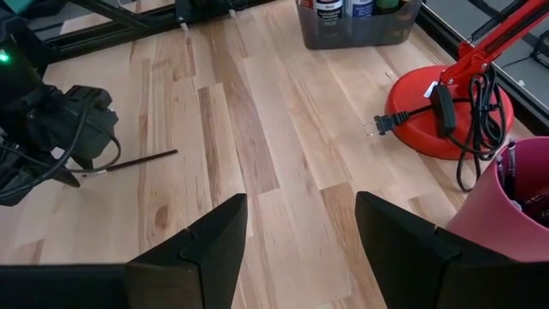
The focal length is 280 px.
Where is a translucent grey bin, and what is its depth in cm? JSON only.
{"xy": [380, 29], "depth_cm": 44.7}
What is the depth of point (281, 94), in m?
0.441
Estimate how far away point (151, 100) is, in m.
0.479
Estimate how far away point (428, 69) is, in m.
0.391
